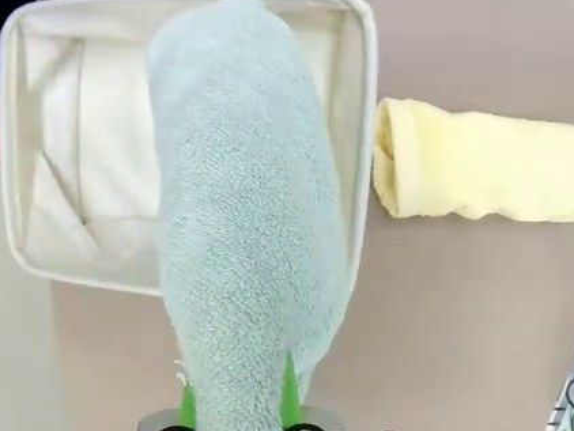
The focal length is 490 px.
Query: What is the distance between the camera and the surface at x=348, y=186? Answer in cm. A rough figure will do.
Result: 33 cm.
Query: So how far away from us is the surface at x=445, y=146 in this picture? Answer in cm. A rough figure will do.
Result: The camera is 37 cm from the surface at x=445, y=146.
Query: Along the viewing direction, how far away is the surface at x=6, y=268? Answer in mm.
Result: Its depth is about 1476 mm.
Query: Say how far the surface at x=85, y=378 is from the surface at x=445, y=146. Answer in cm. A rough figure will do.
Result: Just about 46 cm.
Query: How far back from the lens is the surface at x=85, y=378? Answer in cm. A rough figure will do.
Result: The surface at x=85, y=378 sits about 52 cm away.
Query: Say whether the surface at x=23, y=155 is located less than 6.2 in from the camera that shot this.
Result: Nope.
